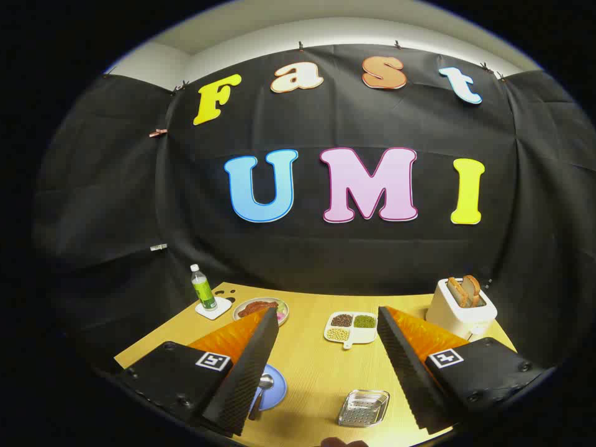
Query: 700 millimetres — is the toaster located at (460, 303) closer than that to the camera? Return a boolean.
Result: true
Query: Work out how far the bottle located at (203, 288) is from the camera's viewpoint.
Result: 691 millimetres
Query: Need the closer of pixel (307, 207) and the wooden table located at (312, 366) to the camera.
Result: the wooden table located at (312, 366)
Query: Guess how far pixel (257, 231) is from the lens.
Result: 883 millimetres
